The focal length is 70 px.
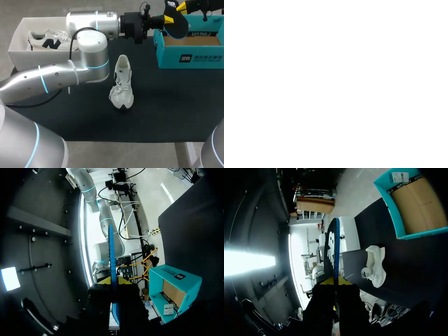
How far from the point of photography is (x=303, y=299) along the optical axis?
13.391 feet

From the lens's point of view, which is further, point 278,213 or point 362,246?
point 278,213

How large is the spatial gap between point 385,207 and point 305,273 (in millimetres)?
1775

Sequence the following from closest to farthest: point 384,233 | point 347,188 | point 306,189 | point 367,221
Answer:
point 384,233 → point 367,221 → point 347,188 → point 306,189

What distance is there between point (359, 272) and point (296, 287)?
16.563 ft

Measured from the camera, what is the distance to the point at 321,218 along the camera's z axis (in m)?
4.75

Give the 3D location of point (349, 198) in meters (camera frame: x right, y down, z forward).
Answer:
(0.402, -1.560, 1.823)

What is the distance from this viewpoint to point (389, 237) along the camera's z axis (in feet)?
1.16

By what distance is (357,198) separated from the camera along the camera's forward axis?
58.95 inches

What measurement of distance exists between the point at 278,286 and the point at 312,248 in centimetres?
288.1

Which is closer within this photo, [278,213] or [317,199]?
[317,199]

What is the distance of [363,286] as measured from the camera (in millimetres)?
609

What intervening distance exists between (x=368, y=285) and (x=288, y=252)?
493.7cm

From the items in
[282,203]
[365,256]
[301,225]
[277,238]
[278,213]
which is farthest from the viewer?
[301,225]

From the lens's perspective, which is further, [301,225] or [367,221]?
[301,225]

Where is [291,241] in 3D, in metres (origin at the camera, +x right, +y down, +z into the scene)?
(-2.953, -0.566, 4.231)

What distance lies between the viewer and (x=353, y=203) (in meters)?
1.70

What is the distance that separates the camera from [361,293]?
1.76 metres

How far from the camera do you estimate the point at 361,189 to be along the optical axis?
126.5 cm

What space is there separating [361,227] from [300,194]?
3.13 metres

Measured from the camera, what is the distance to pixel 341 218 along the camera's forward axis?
58.3cm

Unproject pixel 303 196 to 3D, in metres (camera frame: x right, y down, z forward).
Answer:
(-1.415, -2.286, 2.305)

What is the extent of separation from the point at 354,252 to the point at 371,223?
34.5cm
